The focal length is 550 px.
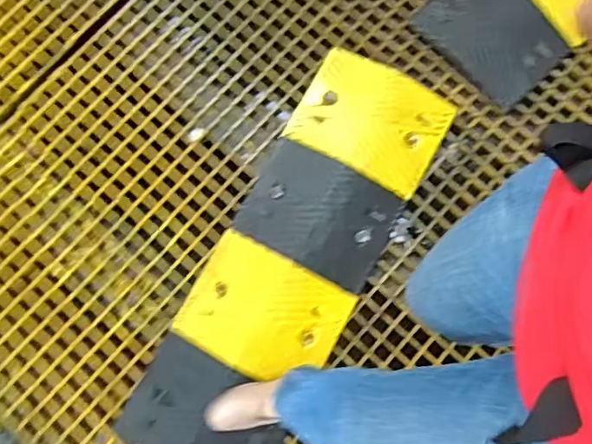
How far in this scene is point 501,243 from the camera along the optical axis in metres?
0.541

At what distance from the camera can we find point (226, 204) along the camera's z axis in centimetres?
127.7

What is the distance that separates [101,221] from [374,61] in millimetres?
740

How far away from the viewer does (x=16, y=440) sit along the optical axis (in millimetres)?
1237

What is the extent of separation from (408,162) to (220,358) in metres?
0.597

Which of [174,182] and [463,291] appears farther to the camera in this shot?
[174,182]

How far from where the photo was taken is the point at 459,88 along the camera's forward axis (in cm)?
129.7

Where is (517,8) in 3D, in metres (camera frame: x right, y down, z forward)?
(0.544, -0.525, 1.305)

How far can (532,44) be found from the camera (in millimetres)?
1291

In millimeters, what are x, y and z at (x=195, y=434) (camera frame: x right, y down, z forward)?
(-206, 440, 1181)

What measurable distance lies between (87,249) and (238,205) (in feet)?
1.190

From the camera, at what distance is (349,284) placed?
3.976 feet

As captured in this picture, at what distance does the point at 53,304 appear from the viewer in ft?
4.226

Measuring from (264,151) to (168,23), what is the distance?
413 millimetres

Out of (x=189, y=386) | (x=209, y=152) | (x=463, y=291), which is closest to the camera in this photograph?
(x=463, y=291)

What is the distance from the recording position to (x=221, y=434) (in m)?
1.176

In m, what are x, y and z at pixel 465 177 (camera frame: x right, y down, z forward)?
(0.394, -0.104, 1.256)

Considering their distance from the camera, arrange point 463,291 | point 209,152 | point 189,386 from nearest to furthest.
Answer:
point 463,291 < point 189,386 < point 209,152

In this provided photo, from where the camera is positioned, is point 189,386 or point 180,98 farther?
point 180,98

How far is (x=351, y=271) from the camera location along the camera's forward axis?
3.993ft

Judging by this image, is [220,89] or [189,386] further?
[220,89]

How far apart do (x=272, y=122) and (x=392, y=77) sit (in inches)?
11.86

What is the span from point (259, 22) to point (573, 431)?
3.942ft
